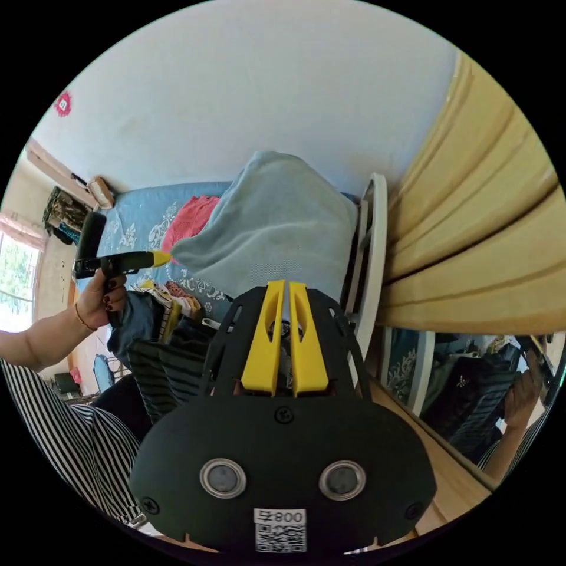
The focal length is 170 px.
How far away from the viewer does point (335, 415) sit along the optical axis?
0.044 metres

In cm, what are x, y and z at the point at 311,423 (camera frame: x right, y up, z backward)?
(0.8, -4.4, -4.3)

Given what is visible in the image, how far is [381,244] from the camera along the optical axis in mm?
468

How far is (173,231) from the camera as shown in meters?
0.680

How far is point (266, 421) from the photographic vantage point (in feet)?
0.141

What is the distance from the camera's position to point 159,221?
886mm

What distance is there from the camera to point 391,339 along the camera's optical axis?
71.1cm

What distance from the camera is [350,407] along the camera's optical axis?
4.6 cm

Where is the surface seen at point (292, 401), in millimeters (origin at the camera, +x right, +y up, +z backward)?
(2, -39, -49)

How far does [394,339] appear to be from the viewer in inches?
27.95

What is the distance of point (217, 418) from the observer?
0.042 metres
